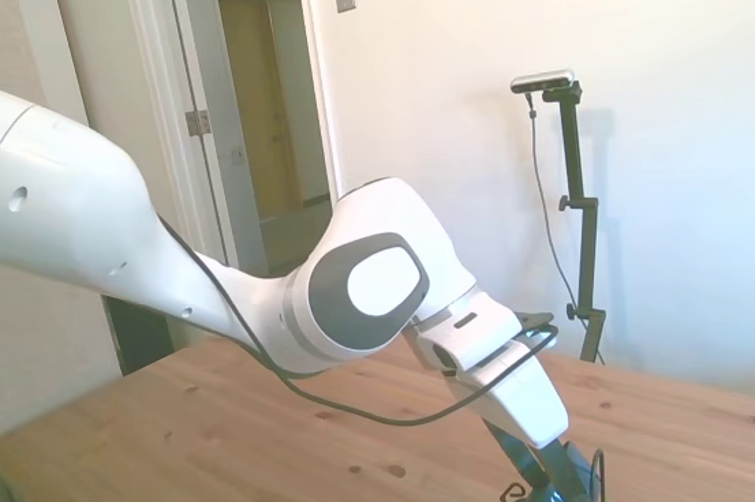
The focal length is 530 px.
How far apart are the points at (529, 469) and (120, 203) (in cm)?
45.6
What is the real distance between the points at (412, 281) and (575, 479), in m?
0.22
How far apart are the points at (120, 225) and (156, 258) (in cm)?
7.7
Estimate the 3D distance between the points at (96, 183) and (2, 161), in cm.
5.0
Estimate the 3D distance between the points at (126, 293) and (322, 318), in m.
0.15
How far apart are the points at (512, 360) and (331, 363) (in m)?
0.15
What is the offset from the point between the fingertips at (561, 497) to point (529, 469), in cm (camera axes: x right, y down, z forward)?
-1.9, -0.9, 3.9
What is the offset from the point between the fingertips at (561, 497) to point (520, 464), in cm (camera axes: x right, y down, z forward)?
-2.8, -1.5, 3.8
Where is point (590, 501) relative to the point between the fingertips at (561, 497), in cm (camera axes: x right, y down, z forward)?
0.8, -1.9, -4.6
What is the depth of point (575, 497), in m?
0.45
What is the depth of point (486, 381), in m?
0.41
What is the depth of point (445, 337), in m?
0.45
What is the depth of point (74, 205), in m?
0.33
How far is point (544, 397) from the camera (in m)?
0.41
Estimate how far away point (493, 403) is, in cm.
45.0
